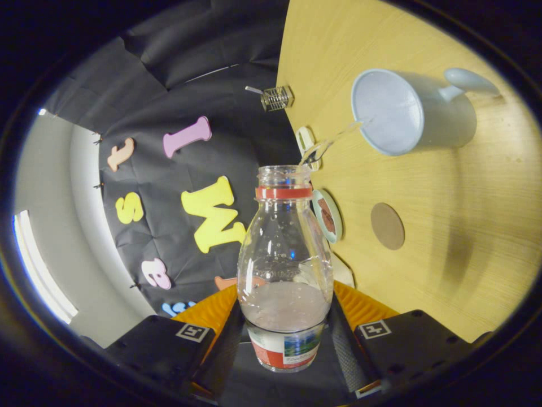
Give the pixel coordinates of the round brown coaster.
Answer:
(387,226)

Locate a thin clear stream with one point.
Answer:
(337, 135)

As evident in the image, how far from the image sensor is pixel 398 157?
0.23 m

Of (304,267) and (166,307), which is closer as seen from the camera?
(304,267)

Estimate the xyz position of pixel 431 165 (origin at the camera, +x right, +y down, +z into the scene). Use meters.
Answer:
(0.202, -0.060, 0.165)

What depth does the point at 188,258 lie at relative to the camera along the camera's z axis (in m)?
0.89

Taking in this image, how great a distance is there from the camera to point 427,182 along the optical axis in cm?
18.2

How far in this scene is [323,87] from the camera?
0.34 meters

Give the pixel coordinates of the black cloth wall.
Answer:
(182, 79)

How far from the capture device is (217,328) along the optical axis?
74 millimetres

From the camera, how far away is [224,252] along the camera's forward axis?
0.86 m

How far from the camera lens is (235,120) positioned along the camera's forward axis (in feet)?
2.65

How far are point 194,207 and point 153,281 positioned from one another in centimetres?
70.0

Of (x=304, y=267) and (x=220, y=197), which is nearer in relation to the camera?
(x=304, y=267)

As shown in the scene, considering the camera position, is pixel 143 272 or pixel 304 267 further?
pixel 143 272

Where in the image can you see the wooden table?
(459, 237)

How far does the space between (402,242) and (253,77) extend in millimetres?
1064

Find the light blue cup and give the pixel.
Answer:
[397,113]

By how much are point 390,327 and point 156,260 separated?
1191 mm

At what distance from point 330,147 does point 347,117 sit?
15.4 cm

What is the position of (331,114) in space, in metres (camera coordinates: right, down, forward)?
(0.138, -0.246, 0.377)

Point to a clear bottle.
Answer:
(284, 254)

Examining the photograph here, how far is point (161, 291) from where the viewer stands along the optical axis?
0.94 m
